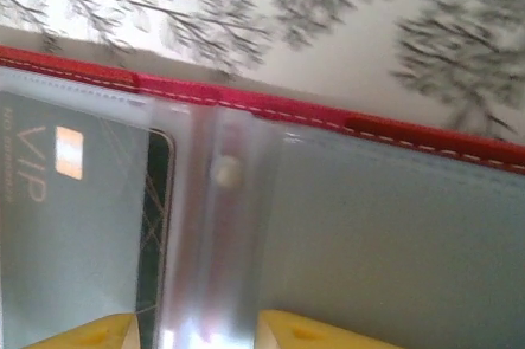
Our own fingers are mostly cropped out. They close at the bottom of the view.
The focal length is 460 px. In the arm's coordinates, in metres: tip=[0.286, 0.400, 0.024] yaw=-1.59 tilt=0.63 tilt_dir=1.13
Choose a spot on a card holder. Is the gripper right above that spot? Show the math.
Card holder: at (345, 134)
Going straight down, the gripper lands at: (220, 314)
Gap right in the image: about 0.025 m
Gap up in the image: about 0.040 m
Image right, in the arm's axes = (cos(yaw), sin(yaw)) = (cos(-1.59), sin(-1.59)) = (-0.019, -1.000)
Image up, in the arm's axes = (-sin(yaw), cos(yaw)) = (1.000, -0.019)
Move = gap right * image right + gap up * image up = 0.025 * (-0.019, -1.000) + 0.040 * (1.000, -0.019) = (0.040, -0.026) m
New position = tip + move = (0.286, 0.400) + (0.040, -0.026) = (0.326, 0.374) m
Distance to move = sqrt(0.040^2 + (-0.026)^2) = 0.048 m
Lined up (within 0.02 m)? 0.048 >= 0.02, so no
